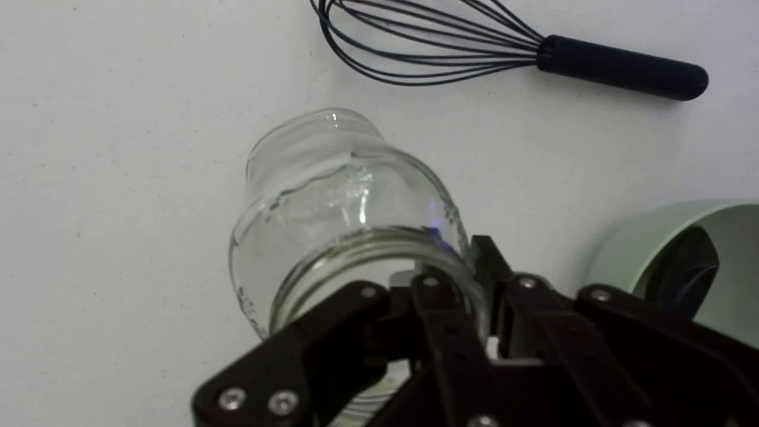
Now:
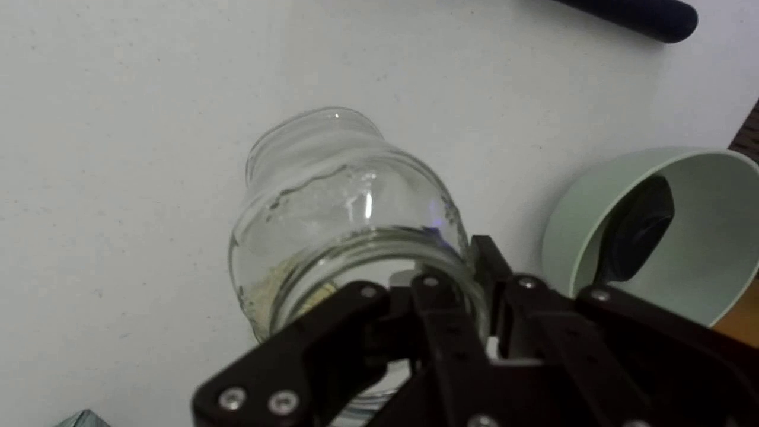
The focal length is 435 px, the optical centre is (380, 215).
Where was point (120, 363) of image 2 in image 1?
out of view
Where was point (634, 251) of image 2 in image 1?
[681, 305]
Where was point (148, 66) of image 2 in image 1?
[206, 166]
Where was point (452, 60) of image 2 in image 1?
[473, 136]
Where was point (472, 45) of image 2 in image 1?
[491, 120]
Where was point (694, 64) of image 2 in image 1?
[714, 117]
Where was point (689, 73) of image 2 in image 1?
[711, 125]
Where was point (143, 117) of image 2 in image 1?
[202, 209]
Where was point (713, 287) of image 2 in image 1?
out of view
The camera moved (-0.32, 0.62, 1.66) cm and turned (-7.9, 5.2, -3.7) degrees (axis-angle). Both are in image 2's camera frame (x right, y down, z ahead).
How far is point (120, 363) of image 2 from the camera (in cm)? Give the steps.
Same point in image 1: out of view, so can't triangulate
Depth: about 27.8 cm
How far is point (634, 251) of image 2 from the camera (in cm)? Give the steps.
Same point in image 1: (681, 305)
Lens distortion: small
Corrected for the turn = (681, 305) rotated by (7.9, -5.2, 3.7) degrees = (617, 257)
Shift in x = 617 - 634 = -17 px
Pixels from centre = 617 - 380 = 237 px
Depth = (focal length * move right - pixels from centre * move ahead) / shift = (435 * (-0.32) - 237 * 1.66) / (-17) = (-139.2 - 393.42) / (-17) = -532.62 / (-17) = 31.3 cm
